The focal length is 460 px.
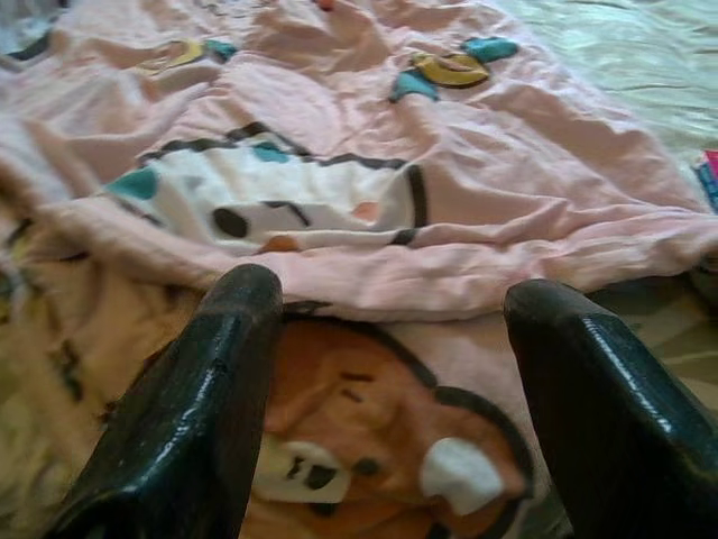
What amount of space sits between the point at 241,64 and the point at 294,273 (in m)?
0.261

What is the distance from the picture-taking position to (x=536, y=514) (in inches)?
9.17

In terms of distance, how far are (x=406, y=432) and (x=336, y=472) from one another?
39mm

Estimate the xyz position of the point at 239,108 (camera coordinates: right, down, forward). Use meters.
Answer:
(-0.093, -0.125, 0.353)

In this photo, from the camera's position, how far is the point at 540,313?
0.272 ft

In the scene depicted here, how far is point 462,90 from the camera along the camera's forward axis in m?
0.355

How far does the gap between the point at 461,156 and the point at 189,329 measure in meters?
0.263

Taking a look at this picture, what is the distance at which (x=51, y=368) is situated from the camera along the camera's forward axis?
218 mm

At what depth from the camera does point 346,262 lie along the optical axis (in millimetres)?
244

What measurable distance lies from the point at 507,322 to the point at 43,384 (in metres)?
0.228

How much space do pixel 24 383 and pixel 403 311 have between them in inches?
7.89

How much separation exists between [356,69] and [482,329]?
0.928ft

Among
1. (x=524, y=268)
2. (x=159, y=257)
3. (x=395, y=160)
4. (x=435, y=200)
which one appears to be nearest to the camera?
(x=159, y=257)

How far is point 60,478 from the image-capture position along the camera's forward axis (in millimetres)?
231

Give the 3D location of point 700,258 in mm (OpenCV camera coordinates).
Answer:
(185, -5, 240)

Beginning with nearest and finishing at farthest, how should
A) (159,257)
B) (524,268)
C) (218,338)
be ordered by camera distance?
(218,338)
(159,257)
(524,268)

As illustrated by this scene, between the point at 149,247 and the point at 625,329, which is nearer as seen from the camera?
the point at 625,329

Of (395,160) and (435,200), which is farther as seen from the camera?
(395,160)

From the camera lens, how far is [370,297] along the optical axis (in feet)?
0.760

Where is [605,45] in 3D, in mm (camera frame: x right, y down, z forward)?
(304, -273, 547)

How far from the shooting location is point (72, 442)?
21.6 cm

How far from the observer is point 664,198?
30.0 centimetres

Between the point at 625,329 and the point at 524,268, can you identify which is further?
the point at 524,268
